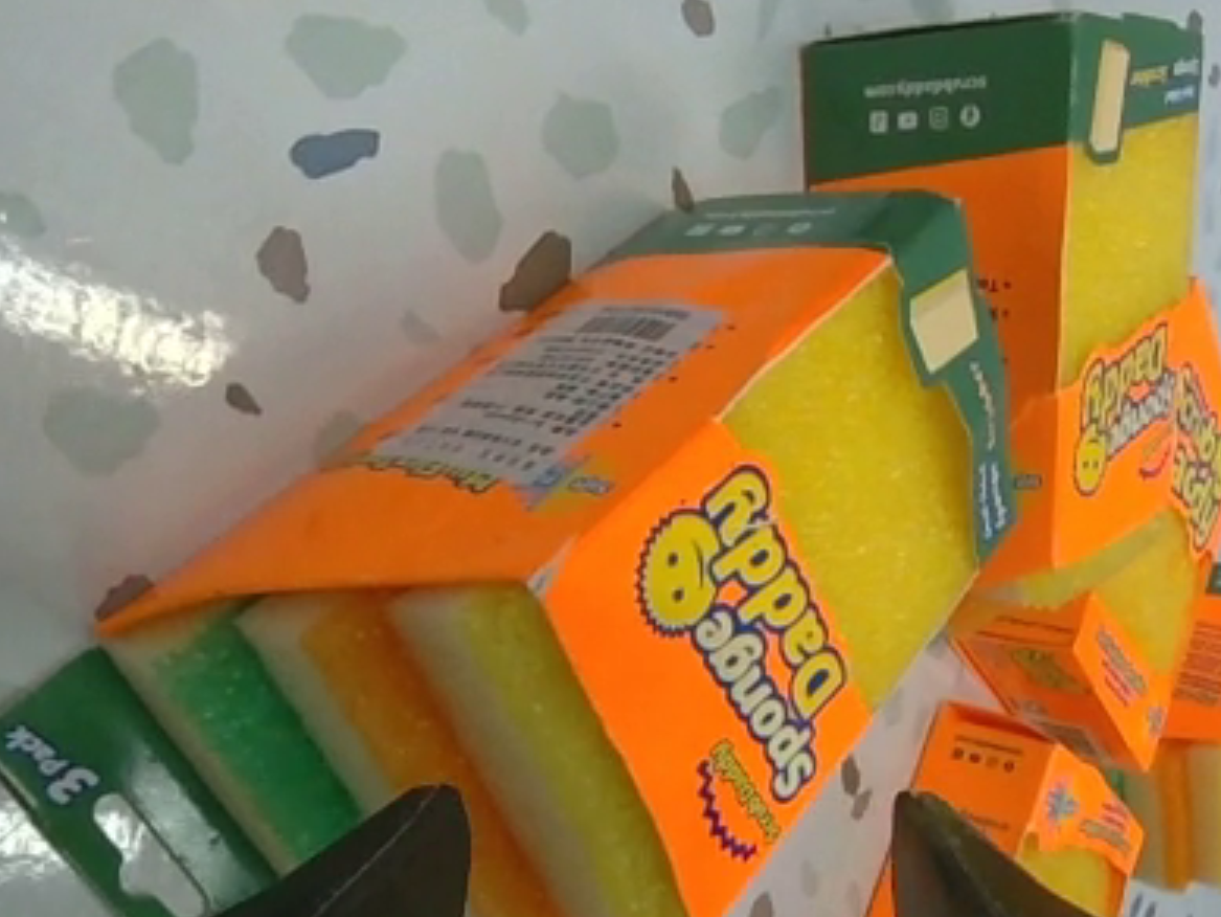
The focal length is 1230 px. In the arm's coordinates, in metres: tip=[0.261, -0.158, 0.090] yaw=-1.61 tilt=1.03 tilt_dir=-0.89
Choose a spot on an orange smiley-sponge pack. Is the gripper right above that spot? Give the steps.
Orange smiley-sponge pack: pixel (663, 538)
Going straight down, the gripper lands at: (564, 775)
Error right in the image ≈ 0.015 m
Error up in the image ≈ 0.030 m
Image right, in the arm's axes = (cos(yaw), sin(yaw)) = (cos(-1.61), sin(-1.61)) = (-0.039, -0.999)
Image up, in the arm's axes = (-sin(yaw), cos(yaw)) = (0.999, -0.039)
Move = error right × image right + error up × image up = 0.015 × (-0.039, -0.999) + 0.030 × (0.999, -0.039) = (0.029, -0.016) m
Goal = tip + move = (0.261, -0.158) + (0.029, -0.016) = (0.290, -0.174) m
Distance to move = √(0.029² + (-0.016)²) = 0.033 m
Lined up (within 0.02 m)? 0.033 ≥ 0.02, so no
